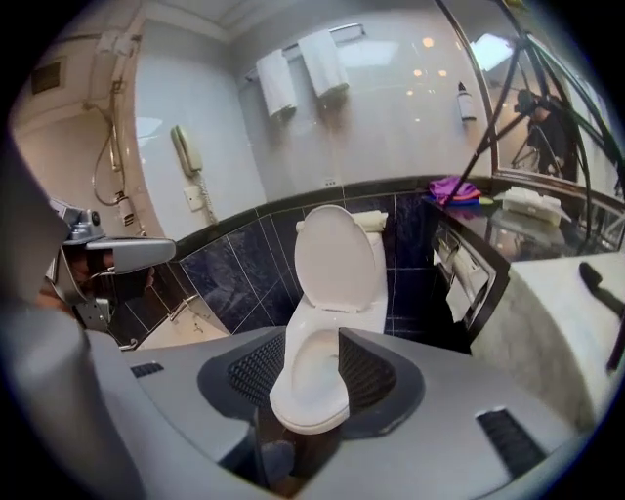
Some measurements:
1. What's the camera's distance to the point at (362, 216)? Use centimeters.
61.5 cm.
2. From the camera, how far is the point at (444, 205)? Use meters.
0.373 m.
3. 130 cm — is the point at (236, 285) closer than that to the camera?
Yes.
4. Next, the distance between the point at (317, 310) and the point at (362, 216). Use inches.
18.3 in.
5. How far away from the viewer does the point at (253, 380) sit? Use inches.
2.8 in.
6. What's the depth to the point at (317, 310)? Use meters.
0.653 m.
